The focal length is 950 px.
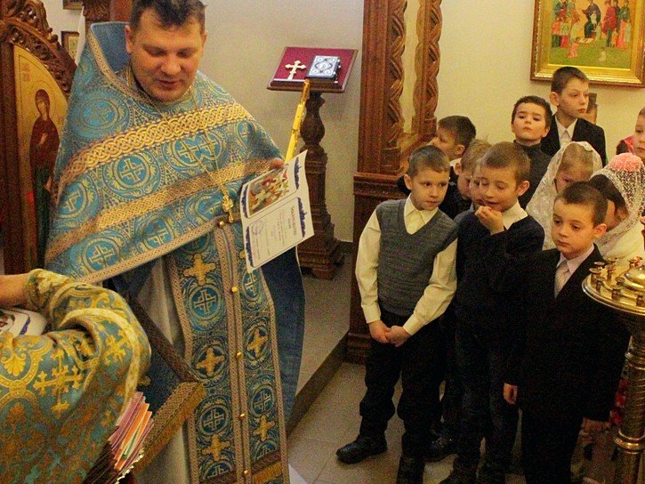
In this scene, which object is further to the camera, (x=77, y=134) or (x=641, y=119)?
(x=641, y=119)

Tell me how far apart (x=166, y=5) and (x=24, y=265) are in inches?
58.2

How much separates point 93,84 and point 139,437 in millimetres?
1094

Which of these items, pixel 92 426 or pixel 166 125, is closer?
pixel 92 426

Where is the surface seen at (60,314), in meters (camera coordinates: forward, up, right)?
(1.66, -0.13, -0.46)

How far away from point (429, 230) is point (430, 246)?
64 millimetres

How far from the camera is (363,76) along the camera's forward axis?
5074mm

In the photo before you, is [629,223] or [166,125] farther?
[629,223]

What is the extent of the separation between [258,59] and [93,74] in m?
4.74

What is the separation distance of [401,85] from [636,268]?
270 centimetres

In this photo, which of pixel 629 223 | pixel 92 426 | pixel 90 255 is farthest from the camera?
pixel 629 223

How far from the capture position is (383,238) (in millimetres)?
4096

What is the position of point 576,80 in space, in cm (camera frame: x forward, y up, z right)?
(523, 90, 141)

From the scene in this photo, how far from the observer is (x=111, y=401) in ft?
5.15

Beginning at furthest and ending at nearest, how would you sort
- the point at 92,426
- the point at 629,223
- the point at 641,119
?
the point at 641,119 > the point at 629,223 > the point at 92,426

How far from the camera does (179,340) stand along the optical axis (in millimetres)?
2918

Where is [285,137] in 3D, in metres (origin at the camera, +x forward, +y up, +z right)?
(7.43, 0.82, -0.29)

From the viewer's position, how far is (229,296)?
2.95 meters

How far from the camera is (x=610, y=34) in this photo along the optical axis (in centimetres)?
666

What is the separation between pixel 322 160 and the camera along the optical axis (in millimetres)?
6808

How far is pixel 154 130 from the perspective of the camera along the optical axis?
2.77 m

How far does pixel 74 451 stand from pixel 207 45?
6.11 m

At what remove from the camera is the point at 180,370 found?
112 inches
